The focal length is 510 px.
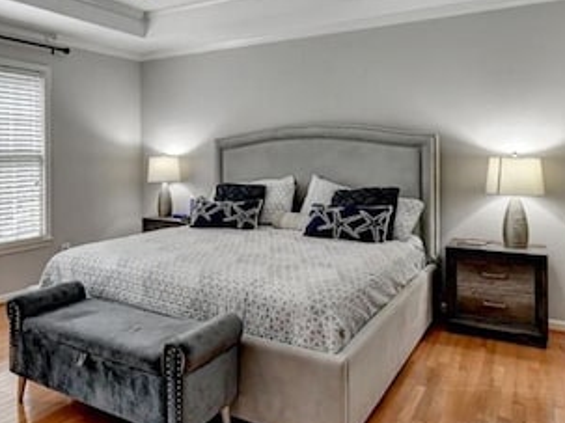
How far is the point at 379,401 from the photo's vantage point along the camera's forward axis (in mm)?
3072

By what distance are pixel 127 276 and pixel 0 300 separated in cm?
223

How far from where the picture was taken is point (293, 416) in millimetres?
2534

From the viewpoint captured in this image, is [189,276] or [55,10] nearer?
[189,276]

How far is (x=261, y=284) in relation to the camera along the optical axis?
2.72 m

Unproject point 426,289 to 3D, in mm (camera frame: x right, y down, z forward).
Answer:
(985, 534, 4067)

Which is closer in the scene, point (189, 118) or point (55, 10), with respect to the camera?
point (55, 10)

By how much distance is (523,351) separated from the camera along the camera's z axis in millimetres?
3976

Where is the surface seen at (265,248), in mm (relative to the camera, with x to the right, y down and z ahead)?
(-139, 236, 3556)

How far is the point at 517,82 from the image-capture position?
4.25 metres

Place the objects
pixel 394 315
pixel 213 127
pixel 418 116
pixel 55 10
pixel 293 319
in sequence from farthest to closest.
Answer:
1. pixel 213 127
2. pixel 418 116
3. pixel 55 10
4. pixel 394 315
5. pixel 293 319

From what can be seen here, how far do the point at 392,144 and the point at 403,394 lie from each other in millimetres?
2078

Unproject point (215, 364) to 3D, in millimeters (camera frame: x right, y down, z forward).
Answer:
(-321, 675, 2395)

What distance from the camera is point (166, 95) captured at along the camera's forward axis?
223 inches

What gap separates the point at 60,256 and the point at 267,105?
2656 millimetres

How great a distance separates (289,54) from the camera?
4970 millimetres

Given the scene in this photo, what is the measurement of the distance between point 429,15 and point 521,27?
659mm

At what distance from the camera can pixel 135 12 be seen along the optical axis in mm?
4690

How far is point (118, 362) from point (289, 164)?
2.95 m

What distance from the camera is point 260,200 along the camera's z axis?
15.4 feet

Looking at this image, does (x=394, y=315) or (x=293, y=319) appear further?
(x=394, y=315)

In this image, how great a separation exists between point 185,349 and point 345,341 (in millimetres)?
801

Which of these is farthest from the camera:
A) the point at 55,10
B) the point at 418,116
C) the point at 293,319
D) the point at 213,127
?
the point at 213,127
